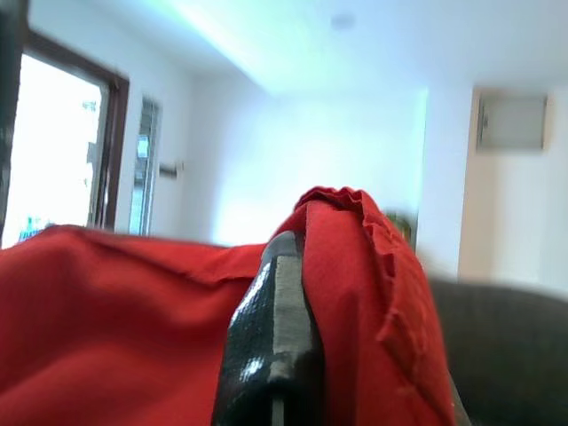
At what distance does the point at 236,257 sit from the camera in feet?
0.363

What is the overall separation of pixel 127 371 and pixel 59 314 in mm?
30

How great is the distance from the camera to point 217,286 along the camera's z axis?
0.105 m

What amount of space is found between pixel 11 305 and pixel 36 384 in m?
0.028

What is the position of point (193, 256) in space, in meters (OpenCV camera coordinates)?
(-0.029, 0.015, 0.115)

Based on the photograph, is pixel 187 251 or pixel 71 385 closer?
pixel 71 385

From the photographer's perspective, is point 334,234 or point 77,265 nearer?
point 334,234

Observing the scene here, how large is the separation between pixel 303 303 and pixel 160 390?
5.2cm

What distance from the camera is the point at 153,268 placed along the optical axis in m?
0.112

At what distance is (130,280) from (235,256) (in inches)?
1.29

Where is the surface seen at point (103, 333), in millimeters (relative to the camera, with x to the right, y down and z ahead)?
(-51, 35, 100)

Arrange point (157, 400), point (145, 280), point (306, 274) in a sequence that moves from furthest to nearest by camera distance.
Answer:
point (145, 280)
point (157, 400)
point (306, 274)

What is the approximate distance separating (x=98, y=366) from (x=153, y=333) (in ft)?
0.050

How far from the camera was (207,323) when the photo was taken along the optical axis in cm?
9.7

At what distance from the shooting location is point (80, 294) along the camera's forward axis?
108mm

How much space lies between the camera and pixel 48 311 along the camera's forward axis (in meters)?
0.104

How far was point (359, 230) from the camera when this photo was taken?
0.073 metres

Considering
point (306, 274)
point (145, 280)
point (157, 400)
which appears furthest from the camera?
point (145, 280)

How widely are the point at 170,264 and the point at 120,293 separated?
17 mm

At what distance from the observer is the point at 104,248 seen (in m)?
0.119

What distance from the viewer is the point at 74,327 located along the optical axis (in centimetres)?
10.2

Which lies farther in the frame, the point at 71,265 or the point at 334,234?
the point at 71,265

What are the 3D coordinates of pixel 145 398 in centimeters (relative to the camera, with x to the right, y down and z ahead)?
(-3.4, 4.7, 8.7)
